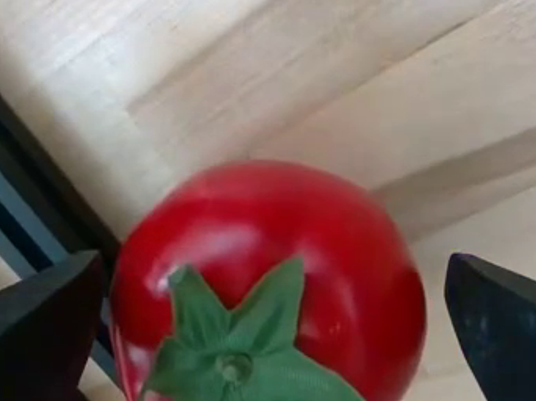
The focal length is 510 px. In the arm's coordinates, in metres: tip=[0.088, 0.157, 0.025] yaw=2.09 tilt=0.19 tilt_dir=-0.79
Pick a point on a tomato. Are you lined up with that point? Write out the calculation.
Tomato: pixel (267, 307)
Spot straight below the gripper: (280, 272)
Offset right in the picture ≈ 0.000 m
Offset up in the picture ≈ 0.006 m, after correcting for the viewing angle (in raw pixels, the point is below the landing spot)
Picture right, in the arm's axes = (cos(yaw), sin(yaw)) = (cos(2.09), sin(2.09)) = (-0.496, 0.868)
Picture up, in the arm's axes = (-sin(yaw), cos(yaw)) = (-0.868, -0.496)
Move = offset right * picture right + offset up * picture up = 0.000 * (-0.496, 0.868) + 0.006 * (-0.868, -0.496) = (-0.005, -0.003) m
Target = tip + move = (0.088, 0.157) + (-0.005, -0.003) = (0.083, 0.154) m
Length of the move = sqrt((-0.005)^2 + (-0.003)^2) = 0.006 m
Lined up (within 0.02 m)? 0.006 < 0.02, so yes
